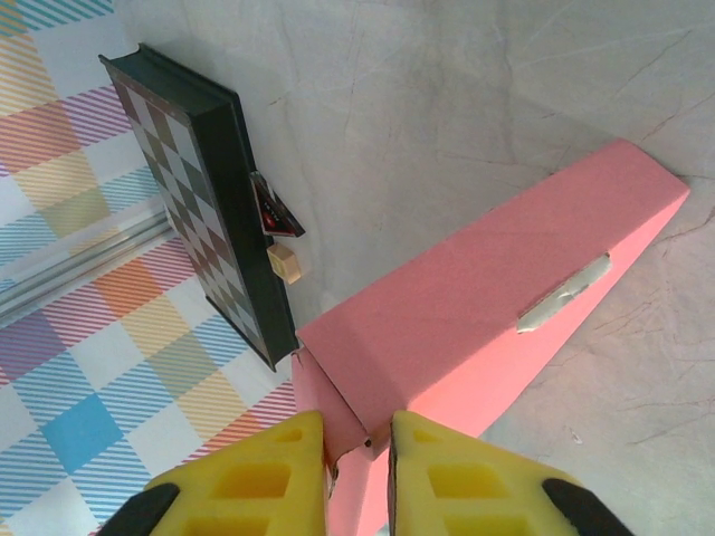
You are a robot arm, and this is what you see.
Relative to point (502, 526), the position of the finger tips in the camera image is higher.
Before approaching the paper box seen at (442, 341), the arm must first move 20 mm right and 11 mm up.
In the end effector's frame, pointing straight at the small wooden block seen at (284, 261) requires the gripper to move down.
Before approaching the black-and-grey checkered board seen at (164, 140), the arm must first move 174 mm left and 3 mm up.
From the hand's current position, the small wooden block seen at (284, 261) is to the left.
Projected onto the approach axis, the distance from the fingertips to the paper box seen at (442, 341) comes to 19 mm.
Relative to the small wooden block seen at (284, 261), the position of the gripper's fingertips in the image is lower.
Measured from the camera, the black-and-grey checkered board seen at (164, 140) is 398 mm away.
